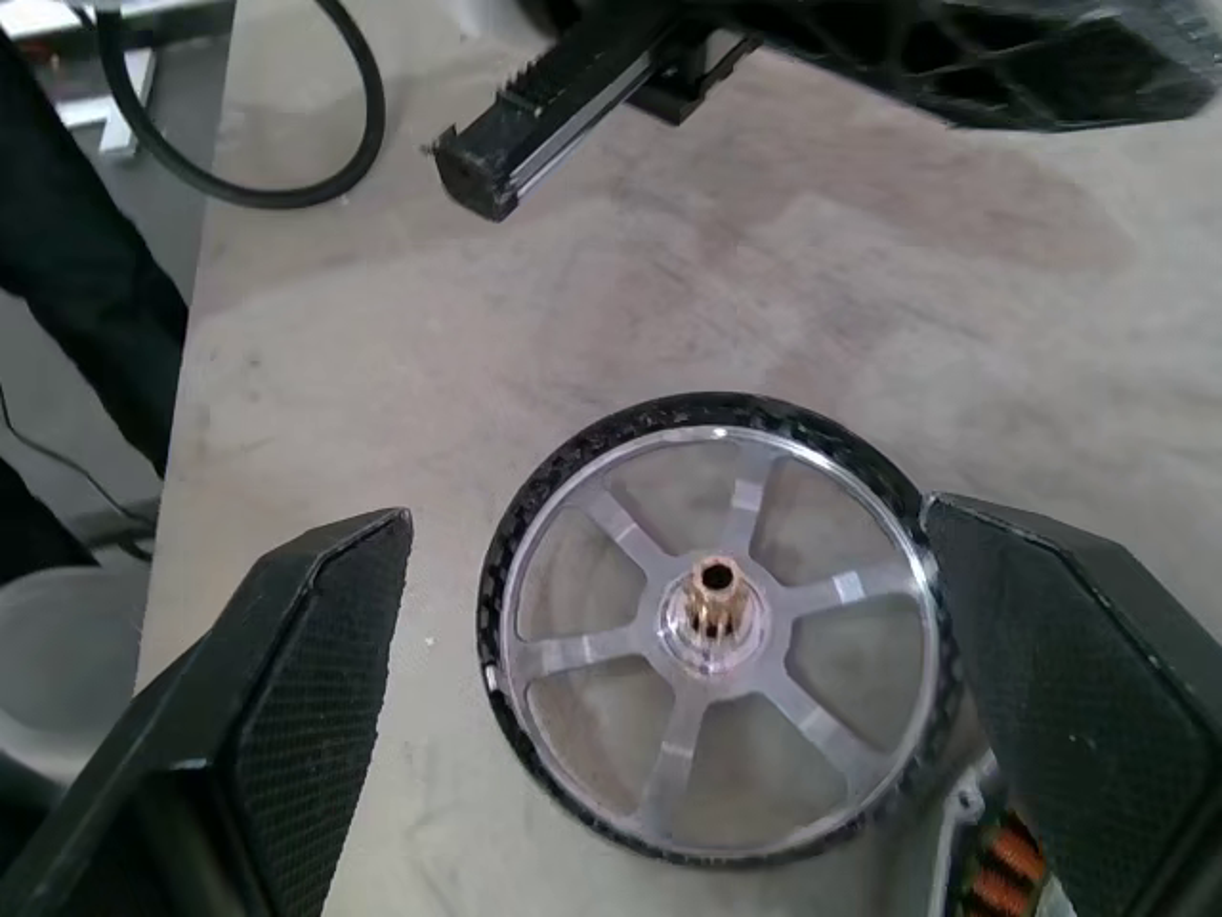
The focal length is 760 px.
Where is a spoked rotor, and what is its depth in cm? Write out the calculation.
Pixel: (718, 654)
Endpoints: (661, 399), (761, 862)
Size in the image = √((761 − 661)² + (862 − 399)²) = 474 px
Real size ≈ 9.5 cm
Depth = focal length × real size / size in the image = 760 × 9.5 / 474 = 15.2 cm
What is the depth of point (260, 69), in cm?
26.3
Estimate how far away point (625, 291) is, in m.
0.202
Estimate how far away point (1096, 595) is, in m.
0.068
